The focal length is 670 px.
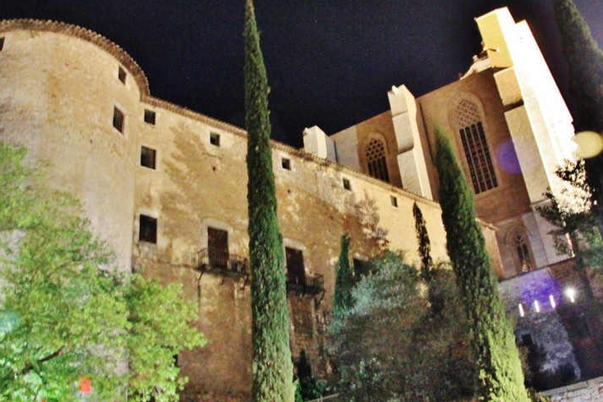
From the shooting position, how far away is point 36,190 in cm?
1769

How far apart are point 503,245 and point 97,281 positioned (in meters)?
27.9

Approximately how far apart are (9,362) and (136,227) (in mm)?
10428

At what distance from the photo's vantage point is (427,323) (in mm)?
20581

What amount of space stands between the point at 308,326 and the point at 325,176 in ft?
23.8

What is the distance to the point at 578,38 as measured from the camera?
20.1m

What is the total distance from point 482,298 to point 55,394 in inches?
398

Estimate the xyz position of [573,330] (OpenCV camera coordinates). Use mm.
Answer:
(9174, 4337, 22784)

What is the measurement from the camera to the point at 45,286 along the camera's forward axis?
12547 millimetres

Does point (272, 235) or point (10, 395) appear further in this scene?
point (272, 235)

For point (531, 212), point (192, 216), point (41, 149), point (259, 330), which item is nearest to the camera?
point (259, 330)

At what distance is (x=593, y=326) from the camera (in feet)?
73.1

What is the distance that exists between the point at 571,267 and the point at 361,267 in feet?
25.9

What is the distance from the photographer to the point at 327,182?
29.4 metres

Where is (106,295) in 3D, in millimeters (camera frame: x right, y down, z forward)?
(-3703, 1791, 12758)

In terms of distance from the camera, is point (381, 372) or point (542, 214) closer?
point (381, 372)

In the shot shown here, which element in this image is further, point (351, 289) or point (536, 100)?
point (536, 100)

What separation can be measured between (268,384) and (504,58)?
30.8 metres

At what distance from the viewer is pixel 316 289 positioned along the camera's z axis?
25.8 meters

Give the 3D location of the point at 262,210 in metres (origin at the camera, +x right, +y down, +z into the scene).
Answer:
(-1.00, 0.25, 17.29)

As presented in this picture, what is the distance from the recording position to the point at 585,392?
1756 centimetres

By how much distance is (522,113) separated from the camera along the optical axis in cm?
3744

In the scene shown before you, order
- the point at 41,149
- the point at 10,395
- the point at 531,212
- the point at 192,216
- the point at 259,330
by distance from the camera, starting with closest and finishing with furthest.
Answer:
the point at 10,395 → the point at 259,330 → the point at 41,149 → the point at 192,216 → the point at 531,212
